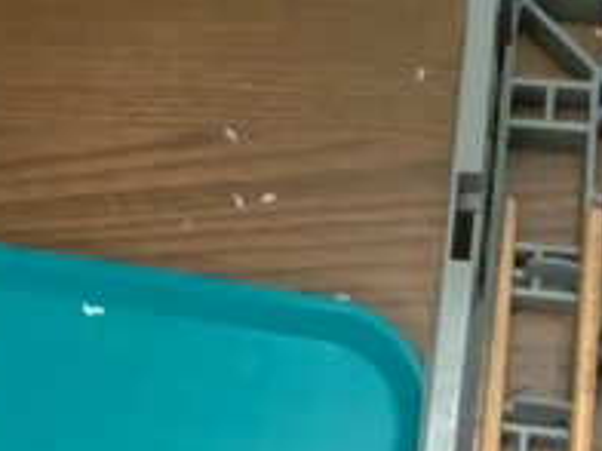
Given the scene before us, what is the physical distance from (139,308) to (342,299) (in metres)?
0.086

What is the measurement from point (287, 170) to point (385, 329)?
91 mm

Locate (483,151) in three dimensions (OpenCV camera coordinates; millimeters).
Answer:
(57, -23, 316)

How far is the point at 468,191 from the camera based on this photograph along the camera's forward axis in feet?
1.039

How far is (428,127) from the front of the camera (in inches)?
17.12

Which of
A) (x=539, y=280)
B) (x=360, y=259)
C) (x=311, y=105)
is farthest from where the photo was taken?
(x=311, y=105)

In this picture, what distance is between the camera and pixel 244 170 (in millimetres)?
441

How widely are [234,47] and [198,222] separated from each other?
87 millimetres

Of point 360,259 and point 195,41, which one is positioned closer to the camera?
point 360,259

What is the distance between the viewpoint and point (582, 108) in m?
0.418

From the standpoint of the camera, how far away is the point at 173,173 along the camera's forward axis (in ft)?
1.462

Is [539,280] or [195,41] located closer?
[539,280]

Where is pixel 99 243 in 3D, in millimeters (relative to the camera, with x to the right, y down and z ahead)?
(-88, 9, 438)

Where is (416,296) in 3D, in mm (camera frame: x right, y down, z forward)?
(47, 29, 408)

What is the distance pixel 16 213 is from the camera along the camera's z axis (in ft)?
1.478

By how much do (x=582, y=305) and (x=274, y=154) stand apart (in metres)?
0.150

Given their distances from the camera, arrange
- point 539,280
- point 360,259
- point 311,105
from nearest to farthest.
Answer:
point 539,280
point 360,259
point 311,105

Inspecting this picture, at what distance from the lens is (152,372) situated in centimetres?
41.0

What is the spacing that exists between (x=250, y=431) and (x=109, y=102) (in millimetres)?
169

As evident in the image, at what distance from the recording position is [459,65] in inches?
17.46

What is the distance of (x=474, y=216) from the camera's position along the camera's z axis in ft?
1.024

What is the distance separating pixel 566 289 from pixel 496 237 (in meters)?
0.035

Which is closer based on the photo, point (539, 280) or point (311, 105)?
point (539, 280)
